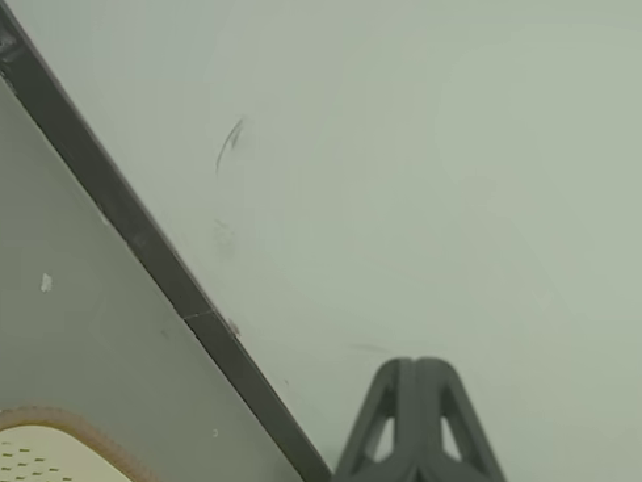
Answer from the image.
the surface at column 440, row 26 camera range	0.503 meters.
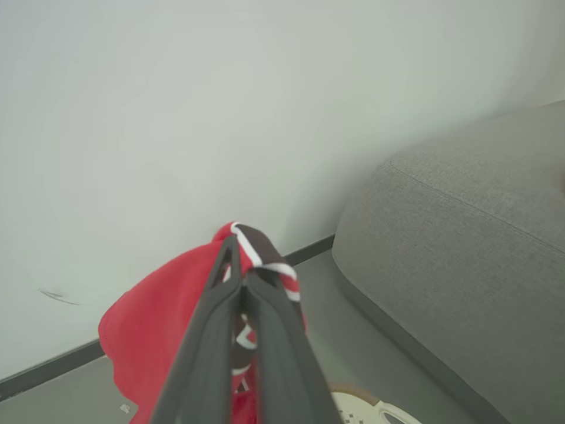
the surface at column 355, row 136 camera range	0.578 meters.
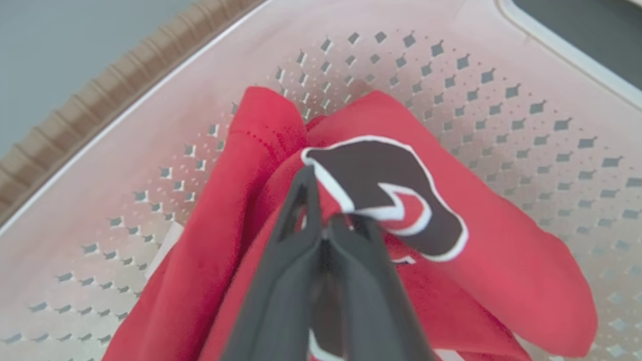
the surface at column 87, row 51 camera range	0.280 meters.
